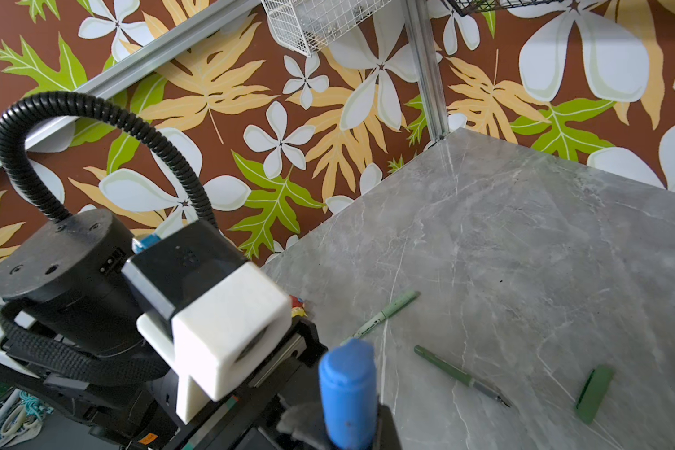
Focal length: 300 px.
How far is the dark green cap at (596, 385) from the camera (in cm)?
29.5
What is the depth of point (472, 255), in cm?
47.6
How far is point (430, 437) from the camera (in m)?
0.341
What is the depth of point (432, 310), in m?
0.443
